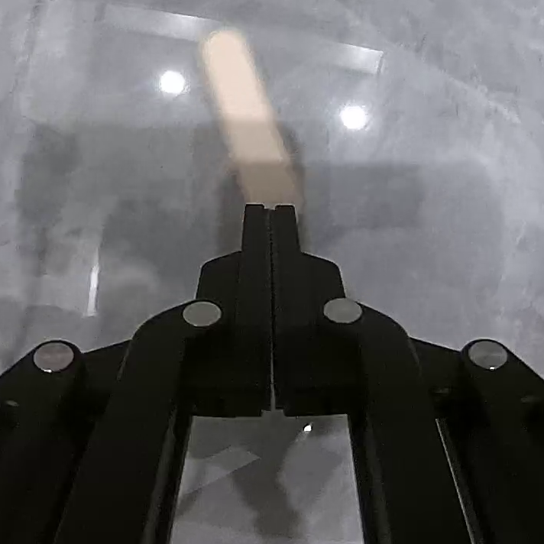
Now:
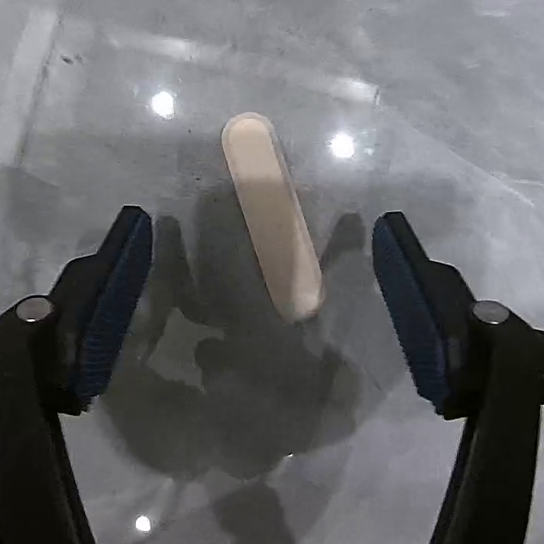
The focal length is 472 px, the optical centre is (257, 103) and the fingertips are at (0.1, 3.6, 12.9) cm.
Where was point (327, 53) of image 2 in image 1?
out of view
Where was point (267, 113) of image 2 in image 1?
[243, 31]
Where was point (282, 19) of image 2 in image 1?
out of view
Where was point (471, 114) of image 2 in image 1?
[446, 29]
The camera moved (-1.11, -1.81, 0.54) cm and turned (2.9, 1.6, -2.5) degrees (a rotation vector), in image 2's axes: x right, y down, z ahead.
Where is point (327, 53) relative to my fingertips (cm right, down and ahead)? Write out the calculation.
Match in image 1: out of view, so can't triangulate
Depth ~ 15.1 cm
Right of the camera = (x - centre x) * depth / focal length = (327 - 257) * 15.1 / 472 = 2.2 cm
Down from the camera = (y - centre y) * depth / focal length = (53 - 103) * 15.1 / 472 = -1.6 cm
Offset = (right, down, depth) - fingertips = (2.2, -1.6, 15.1) - (0.1, 3.6, 12.9) = (2.1, -5.2, 2.2) cm
Is that point where the fingertips would close? no
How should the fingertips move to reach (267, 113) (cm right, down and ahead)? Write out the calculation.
Match in image 1: (243, 31)
Lens distortion: small
With the camera's turn undone = (243, 31) rotated by (-2.9, -1.6, 2.5) degrees = (233, 54)
Disparity in y = 54 - 113 = -59 px
Pixels from centre = 54 - 103 = -49 px
Depth = (focal length * move down - pixels from centre * move ahead) / disparity = (472 * (-1.81) - (-49) * 0.54) / (-59) = (-854.32 - (-26.46)) / (-59) = -827.86 / (-59) = 14.0 cm
Right of the camera = (x - centre x) * depth / focal length = (267 - 257) * 14.0 / 472 = 0.3 cm
Down from the camera = (y - centre y) * depth / focal length = (113 - 103) * 14.0 / 472 = 0.3 cm
Offset = (right, down, depth) - fingertips = (0.3, 0.3, 14.0) - (0.1, 3.6, 12.9) = (0.2, -3.3, 1.1) cm
Is that point where the fingertips would close? no
